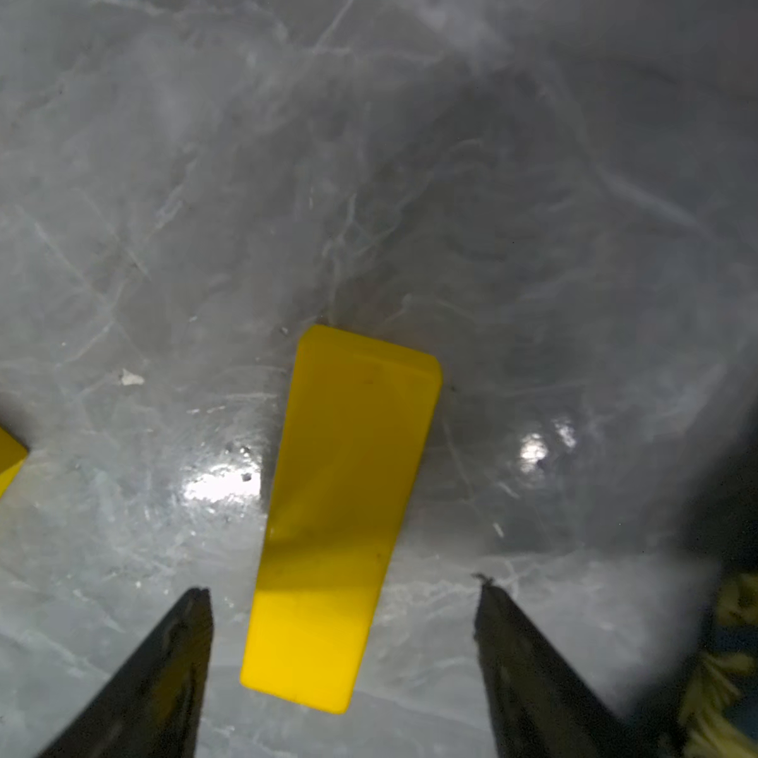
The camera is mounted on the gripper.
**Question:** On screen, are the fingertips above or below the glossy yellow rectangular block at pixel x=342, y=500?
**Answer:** Below.

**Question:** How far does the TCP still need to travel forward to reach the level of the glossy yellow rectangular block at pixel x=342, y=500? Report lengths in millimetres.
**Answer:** 9 millimetres.

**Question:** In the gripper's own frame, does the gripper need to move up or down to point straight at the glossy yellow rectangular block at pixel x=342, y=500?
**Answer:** Up.

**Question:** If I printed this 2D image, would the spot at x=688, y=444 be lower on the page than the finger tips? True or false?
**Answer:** False.

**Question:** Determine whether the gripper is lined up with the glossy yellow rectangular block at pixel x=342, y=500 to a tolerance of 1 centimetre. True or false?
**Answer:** False.

